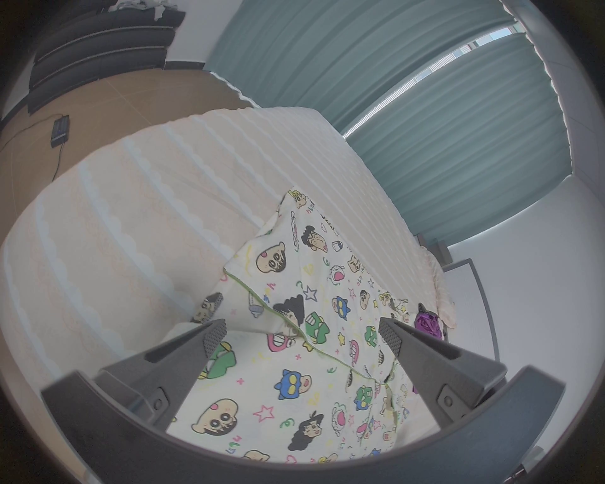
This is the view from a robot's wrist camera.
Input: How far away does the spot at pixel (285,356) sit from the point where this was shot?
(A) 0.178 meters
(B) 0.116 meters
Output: A
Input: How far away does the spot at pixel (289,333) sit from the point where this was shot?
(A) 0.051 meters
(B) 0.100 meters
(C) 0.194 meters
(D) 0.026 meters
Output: C
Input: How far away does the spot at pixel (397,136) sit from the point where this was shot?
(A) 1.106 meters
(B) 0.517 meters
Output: A
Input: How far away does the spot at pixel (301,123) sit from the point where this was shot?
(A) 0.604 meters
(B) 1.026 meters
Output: A
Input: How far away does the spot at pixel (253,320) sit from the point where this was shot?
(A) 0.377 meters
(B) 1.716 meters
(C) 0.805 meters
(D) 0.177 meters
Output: D
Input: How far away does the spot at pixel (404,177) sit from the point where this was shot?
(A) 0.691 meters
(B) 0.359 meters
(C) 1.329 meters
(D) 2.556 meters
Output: C
